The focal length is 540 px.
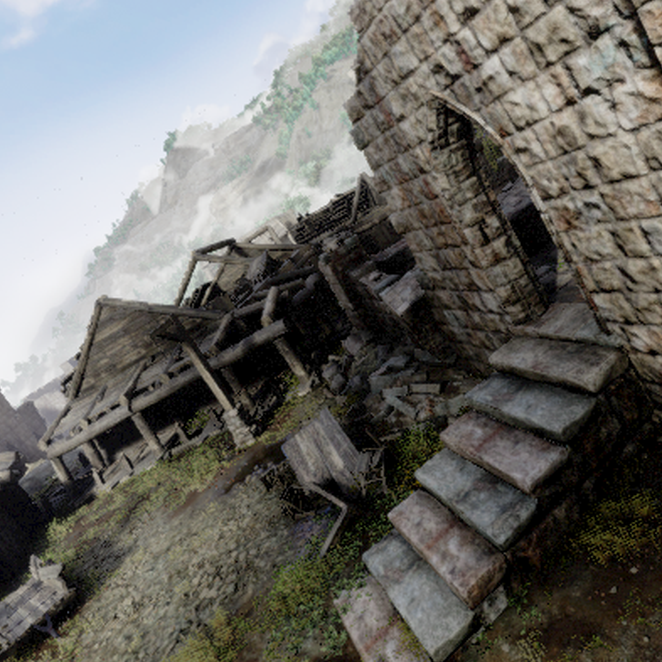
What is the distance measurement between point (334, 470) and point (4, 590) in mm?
13586

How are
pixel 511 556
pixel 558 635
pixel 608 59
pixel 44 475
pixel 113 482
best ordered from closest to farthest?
pixel 608 59 < pixel 558 635 < pixel 511 556 < pixel 113 482 < pixel 44 475

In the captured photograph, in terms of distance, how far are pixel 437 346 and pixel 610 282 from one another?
6.07 metres

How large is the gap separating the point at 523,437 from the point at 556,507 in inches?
41.5

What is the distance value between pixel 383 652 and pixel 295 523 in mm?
4460

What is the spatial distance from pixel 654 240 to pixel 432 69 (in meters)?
3.68

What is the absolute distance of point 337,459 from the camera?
1206cm

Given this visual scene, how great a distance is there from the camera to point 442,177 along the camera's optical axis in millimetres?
8616

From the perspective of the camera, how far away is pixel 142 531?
1616 centimetres

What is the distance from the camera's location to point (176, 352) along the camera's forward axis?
21.4 meters

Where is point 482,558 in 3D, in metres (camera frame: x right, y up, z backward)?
(1.96, -2.90, -7.14)

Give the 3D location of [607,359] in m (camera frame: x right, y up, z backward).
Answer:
(3.76, -0.37, -7.29)

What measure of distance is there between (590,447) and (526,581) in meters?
1.93

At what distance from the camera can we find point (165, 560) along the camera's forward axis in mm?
13615

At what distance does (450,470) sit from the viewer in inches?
340

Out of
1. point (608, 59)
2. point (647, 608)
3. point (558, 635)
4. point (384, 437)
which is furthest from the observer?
point (384, 437)

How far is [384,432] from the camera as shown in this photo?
42.6 ft

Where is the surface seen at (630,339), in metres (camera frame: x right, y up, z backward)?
(3.97, -0.09, -7.07)

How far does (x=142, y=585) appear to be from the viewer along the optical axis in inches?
514

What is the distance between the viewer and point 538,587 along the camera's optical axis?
696cm

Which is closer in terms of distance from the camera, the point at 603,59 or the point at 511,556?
the point at 603,59

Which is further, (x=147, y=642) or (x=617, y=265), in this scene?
(x=147, y=642)

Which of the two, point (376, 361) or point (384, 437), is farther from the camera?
point (376, 361)
